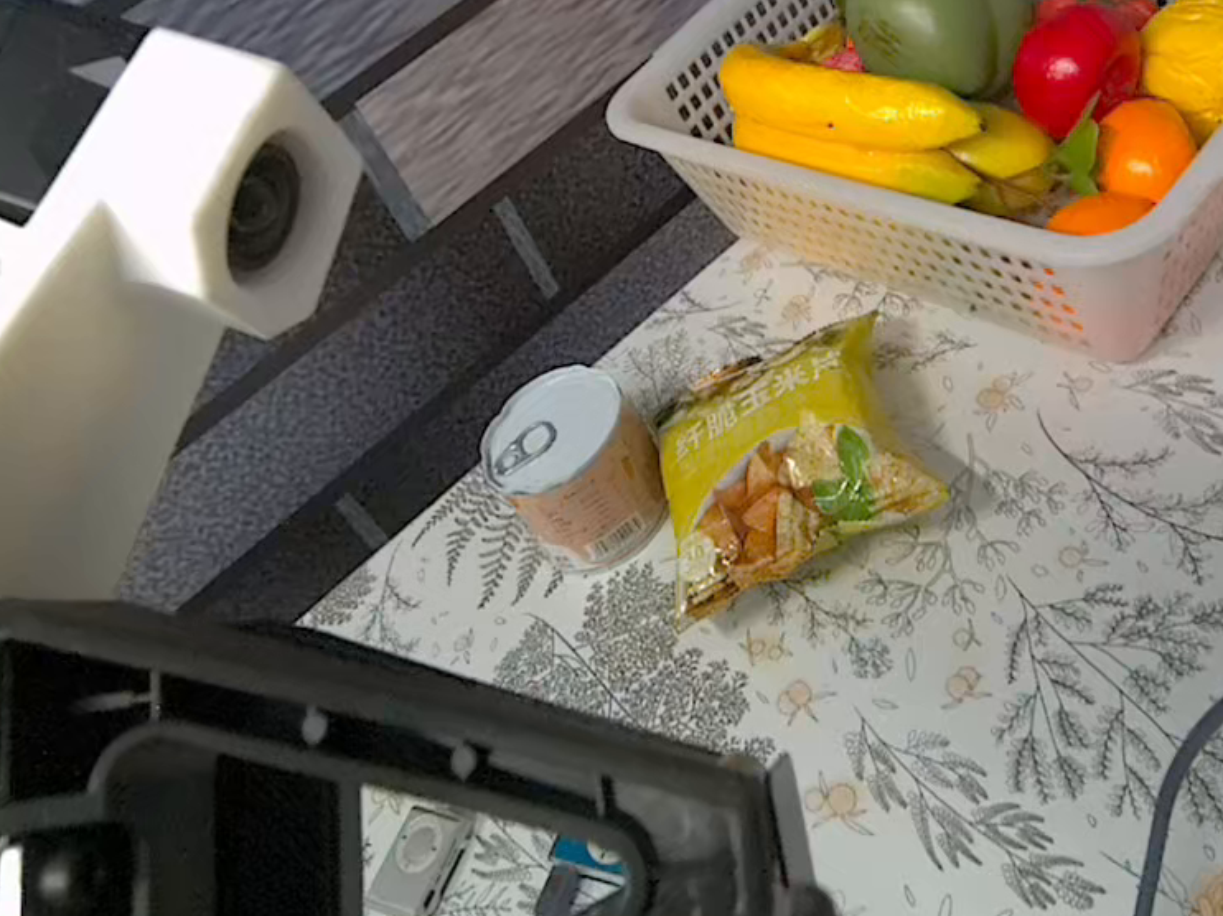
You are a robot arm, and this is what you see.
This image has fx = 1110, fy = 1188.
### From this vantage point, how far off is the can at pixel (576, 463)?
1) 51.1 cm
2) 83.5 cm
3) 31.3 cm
1)

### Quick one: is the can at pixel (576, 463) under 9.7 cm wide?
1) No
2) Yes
2)

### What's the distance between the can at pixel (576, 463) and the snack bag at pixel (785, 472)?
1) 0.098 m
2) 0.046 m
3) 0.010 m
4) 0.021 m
1)

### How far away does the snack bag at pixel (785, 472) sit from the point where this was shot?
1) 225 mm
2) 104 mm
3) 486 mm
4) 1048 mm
3)

